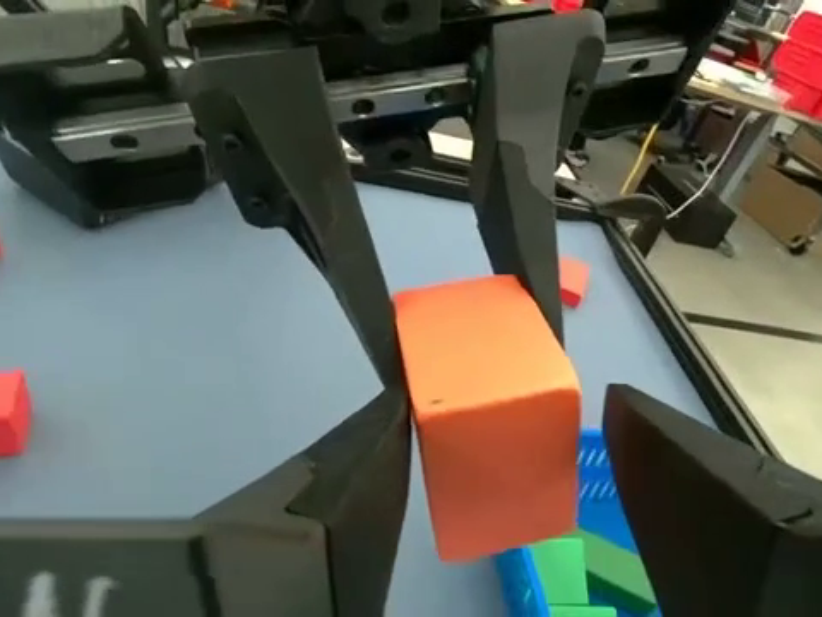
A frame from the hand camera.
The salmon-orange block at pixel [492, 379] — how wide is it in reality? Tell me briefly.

Best guess: 1.1 inches.

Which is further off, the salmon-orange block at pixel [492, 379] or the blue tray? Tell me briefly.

It's the blue tray.

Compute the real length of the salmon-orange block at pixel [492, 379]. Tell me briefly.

2.2 inches or so.

